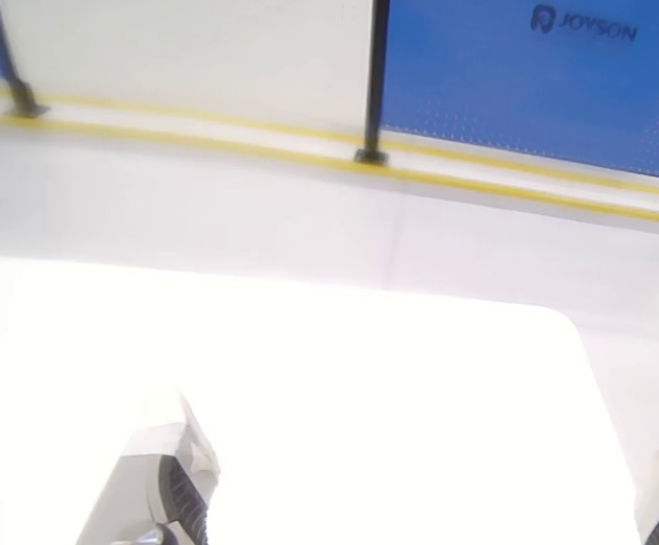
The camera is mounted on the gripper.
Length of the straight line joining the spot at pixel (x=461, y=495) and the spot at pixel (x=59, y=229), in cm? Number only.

174.8

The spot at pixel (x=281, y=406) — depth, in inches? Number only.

14.1

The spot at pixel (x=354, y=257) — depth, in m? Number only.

1.659

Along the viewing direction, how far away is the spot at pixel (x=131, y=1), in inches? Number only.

84.2

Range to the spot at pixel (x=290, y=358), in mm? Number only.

396

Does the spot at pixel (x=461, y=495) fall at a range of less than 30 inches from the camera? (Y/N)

Y

